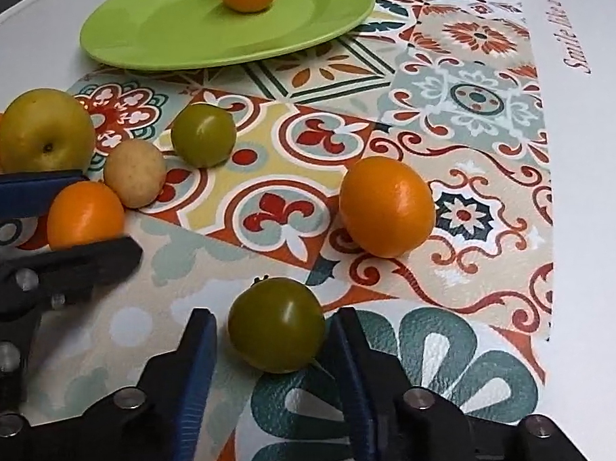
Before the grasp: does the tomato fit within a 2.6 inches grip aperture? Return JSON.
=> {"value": true}
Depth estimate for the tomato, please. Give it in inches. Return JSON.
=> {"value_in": 4.3}
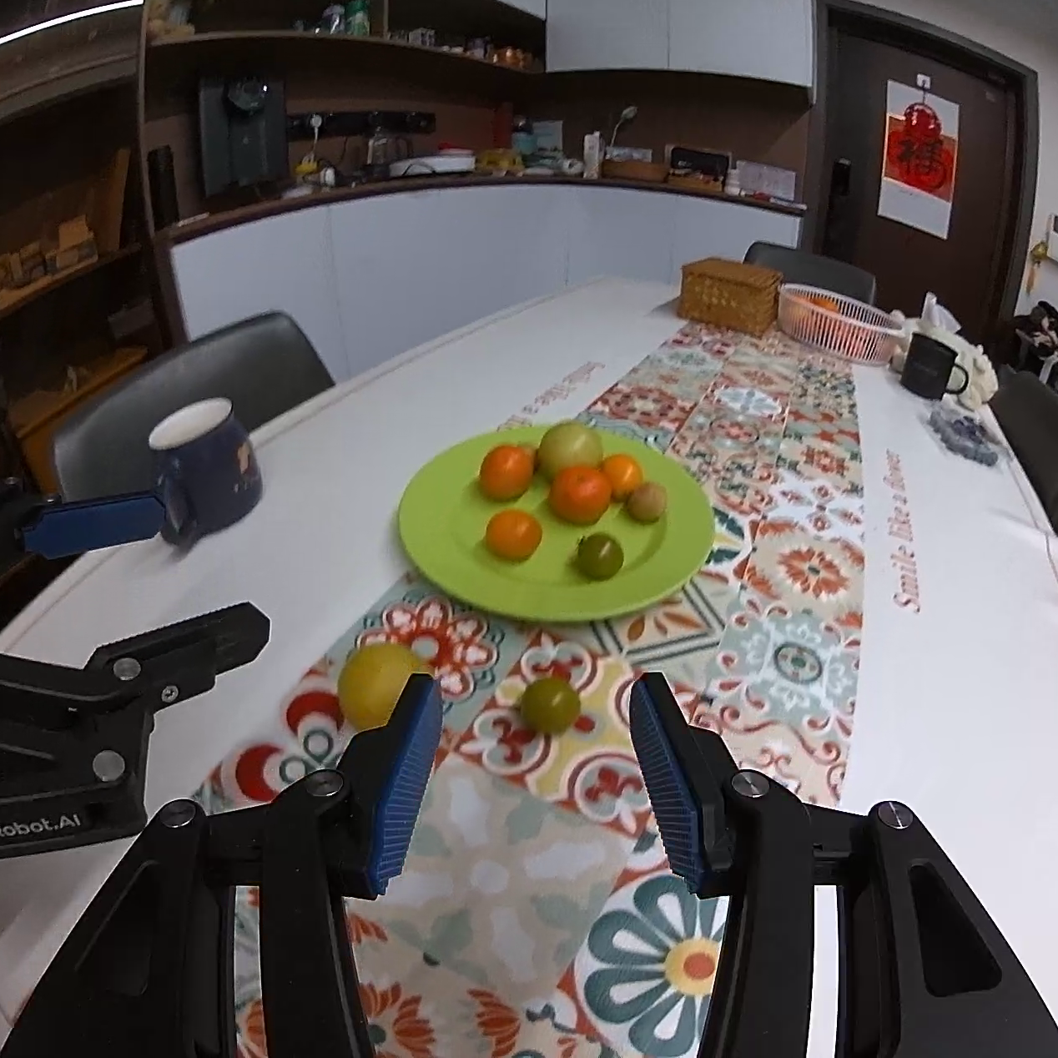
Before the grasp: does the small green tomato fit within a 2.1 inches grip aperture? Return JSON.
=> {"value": true}
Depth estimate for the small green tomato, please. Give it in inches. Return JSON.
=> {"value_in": 9.3}
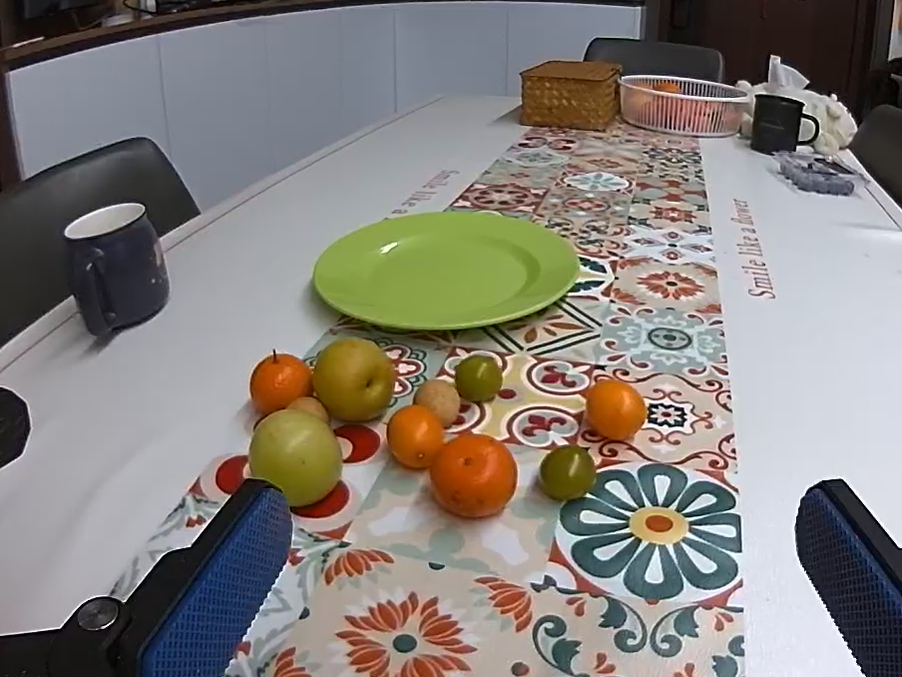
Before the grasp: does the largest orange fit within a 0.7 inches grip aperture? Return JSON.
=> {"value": false}
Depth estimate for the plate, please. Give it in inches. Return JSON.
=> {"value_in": 20.9}
